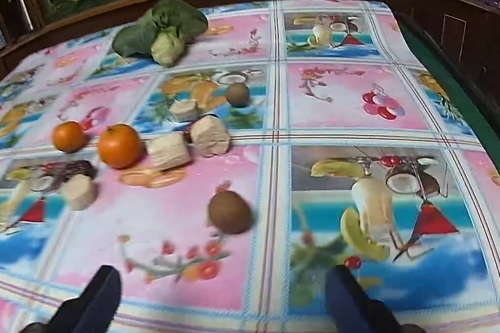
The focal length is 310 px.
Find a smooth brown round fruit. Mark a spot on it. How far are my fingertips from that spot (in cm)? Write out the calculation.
Where the fingertips would meet: pixel (224, 273), depth ≈ 12.9 cm
Smooth brown round fruit: pixel (229, 210), depth ≈ 16.5 cm
Forward = object depth - fingertip depth = 16.5 - 12.9 = 3.6 cm
Right of the fingertips ≈ 0.3 cm
Down from the fingertips ≈ -2.5 cm
Total distance = sqrt(forward^2 + right^2 + down^2) = sqrt(3.6^2 + 0.3^2 + (-2.5)^2) = 4.4 cm
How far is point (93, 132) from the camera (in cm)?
28.5
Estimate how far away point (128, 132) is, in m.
0.22
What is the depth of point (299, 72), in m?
0.30
